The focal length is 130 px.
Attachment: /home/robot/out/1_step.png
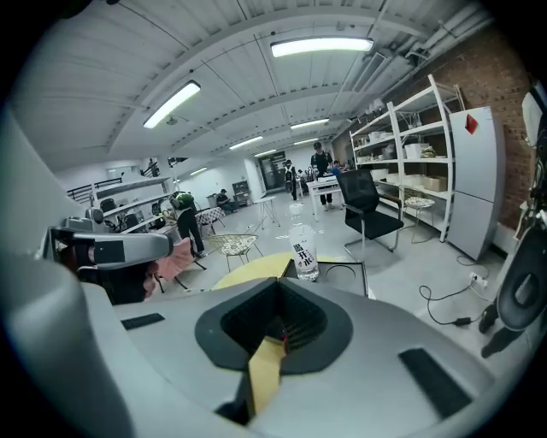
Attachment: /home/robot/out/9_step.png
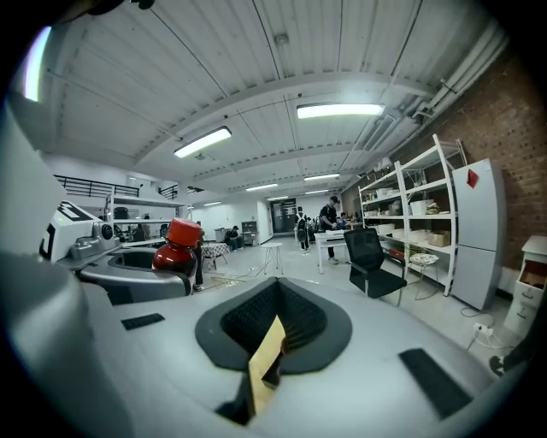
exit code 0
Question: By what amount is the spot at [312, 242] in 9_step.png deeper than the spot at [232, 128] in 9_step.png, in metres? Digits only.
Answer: 3.68

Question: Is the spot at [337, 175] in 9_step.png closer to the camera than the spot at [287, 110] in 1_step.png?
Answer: No

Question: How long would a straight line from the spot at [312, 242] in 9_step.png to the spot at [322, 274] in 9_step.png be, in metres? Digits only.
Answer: 3.35

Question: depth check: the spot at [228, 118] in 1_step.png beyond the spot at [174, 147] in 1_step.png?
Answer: No

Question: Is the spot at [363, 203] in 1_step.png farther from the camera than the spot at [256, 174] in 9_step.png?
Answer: No

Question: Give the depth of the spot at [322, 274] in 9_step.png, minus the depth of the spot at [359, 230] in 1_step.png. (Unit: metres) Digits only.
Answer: 1.33

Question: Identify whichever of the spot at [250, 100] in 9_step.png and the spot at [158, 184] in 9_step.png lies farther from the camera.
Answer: spot at [158, 184] in 9_step.png

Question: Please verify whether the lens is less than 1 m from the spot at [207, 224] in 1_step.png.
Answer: No

